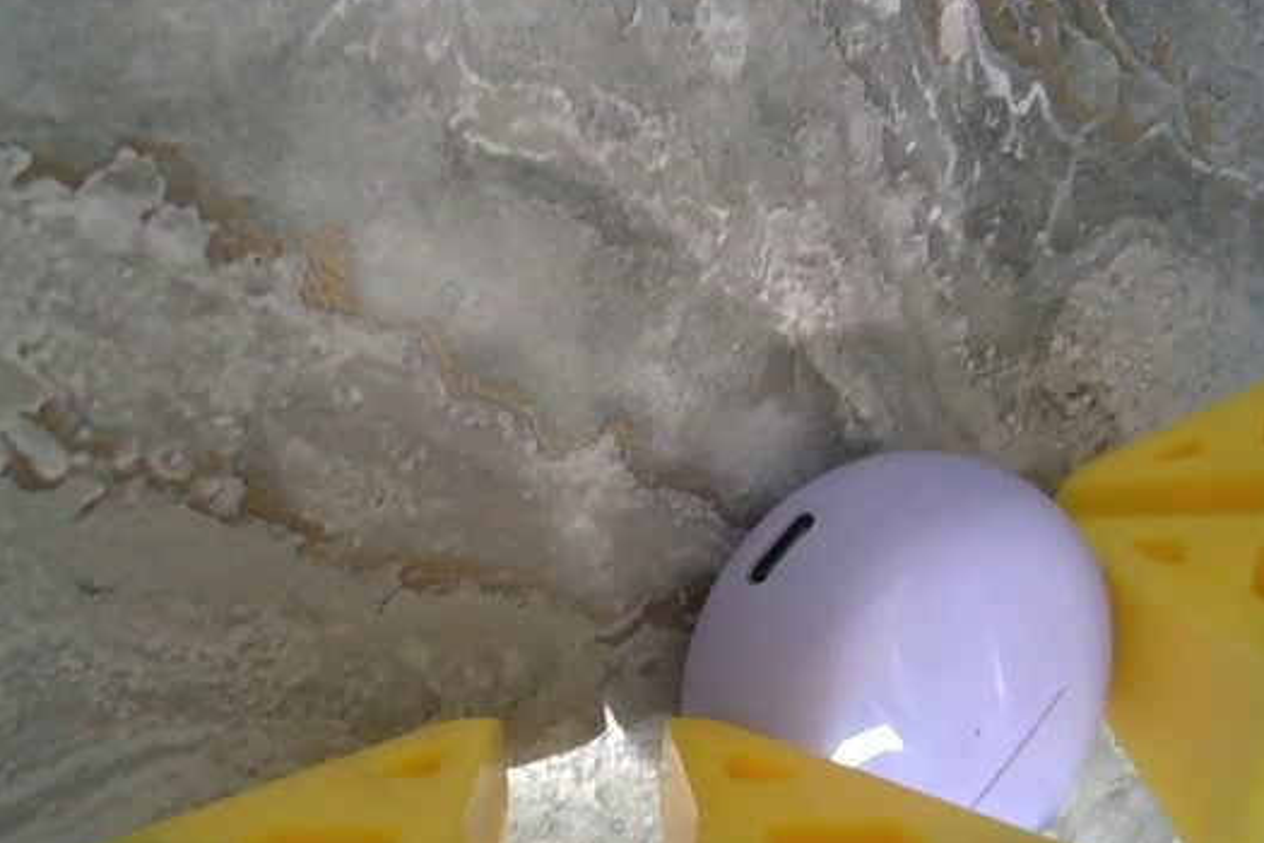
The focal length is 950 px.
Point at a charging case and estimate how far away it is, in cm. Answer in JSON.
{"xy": [906, 627], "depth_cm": 8.8}
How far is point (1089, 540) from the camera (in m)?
0.109
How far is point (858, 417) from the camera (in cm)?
10.5
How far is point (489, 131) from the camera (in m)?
0.080
